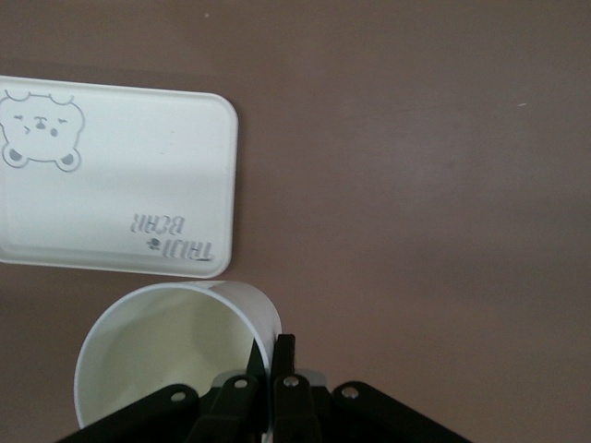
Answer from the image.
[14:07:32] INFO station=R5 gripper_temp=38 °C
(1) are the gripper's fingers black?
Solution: yes, they are
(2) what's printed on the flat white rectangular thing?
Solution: it has a simple line-drawn bear face and some grey lettering that looks upside down.
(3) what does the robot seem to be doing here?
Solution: gripping a cup by its rim
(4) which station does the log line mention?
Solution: R5
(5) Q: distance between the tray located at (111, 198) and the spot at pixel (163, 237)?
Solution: 7.8 cm.
